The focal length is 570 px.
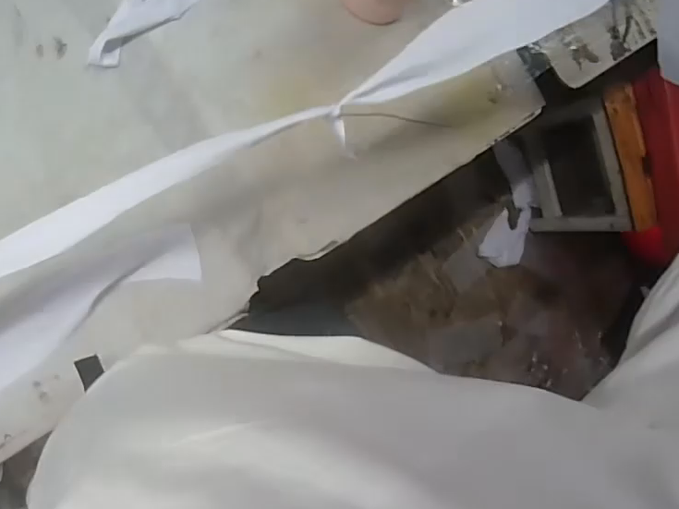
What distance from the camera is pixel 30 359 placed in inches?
21.66

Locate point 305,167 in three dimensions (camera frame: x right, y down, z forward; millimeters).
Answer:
(-36, -95, 624)

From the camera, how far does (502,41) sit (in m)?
0.447

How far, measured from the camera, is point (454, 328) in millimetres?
1537

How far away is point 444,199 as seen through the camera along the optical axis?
1509mm

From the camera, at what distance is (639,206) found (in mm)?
1180

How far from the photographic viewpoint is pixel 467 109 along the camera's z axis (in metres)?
0.681

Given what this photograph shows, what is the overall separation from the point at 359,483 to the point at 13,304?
47.0cm

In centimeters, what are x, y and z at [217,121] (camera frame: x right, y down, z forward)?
(-13.0, -14.9, 61.4)

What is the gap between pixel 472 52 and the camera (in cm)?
45.5

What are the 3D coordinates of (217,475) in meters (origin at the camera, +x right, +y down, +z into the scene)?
(-0.060, 0.113, 0.272)

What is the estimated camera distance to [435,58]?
1.522ft

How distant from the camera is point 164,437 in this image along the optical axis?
0.308m
